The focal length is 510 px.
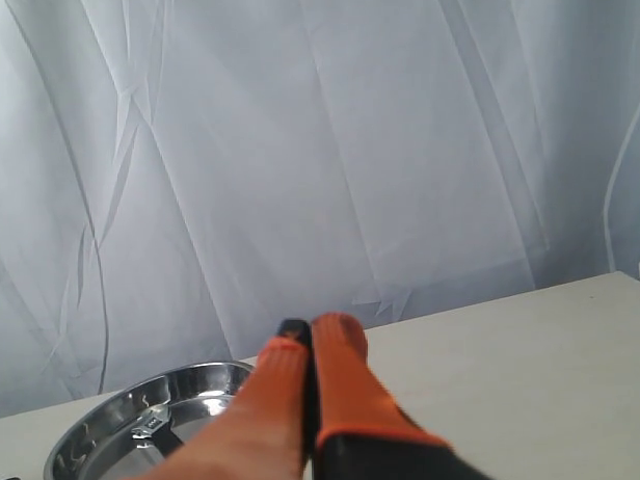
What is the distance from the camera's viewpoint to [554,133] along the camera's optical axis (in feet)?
2.22

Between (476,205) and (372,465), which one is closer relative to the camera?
(372,465)

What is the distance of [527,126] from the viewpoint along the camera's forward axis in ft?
2.21

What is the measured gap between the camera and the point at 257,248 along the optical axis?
2.429 ft

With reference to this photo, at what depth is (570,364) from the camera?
519 mm

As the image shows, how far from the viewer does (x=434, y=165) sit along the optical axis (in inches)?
27.24

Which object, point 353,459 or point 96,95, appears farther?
point 96,95

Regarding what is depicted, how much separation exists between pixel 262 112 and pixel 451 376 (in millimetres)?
400

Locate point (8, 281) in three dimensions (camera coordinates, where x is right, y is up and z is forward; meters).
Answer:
(-0.470, -0.062, 0.779)

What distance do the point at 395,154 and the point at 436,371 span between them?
286mm

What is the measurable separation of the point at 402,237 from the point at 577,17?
1.140 ft

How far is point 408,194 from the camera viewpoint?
2.315 ft

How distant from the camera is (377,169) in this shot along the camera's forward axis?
696mm

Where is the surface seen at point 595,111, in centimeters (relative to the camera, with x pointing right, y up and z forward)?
(35.6, 16.6, 66.5)

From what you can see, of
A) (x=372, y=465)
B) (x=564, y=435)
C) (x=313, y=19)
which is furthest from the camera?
(x=313, y=19)

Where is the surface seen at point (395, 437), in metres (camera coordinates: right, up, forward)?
(0.010, -0.027, 0.072)

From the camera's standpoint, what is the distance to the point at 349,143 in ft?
2.25

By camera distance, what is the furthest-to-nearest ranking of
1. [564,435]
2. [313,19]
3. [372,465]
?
[313,19]
[564,435]
[372,465]

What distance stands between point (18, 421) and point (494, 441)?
2.117 feet

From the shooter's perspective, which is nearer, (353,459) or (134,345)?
(353,459)

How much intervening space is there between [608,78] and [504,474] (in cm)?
50.4

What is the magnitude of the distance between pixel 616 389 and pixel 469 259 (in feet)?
0.95

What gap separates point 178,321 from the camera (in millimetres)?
783
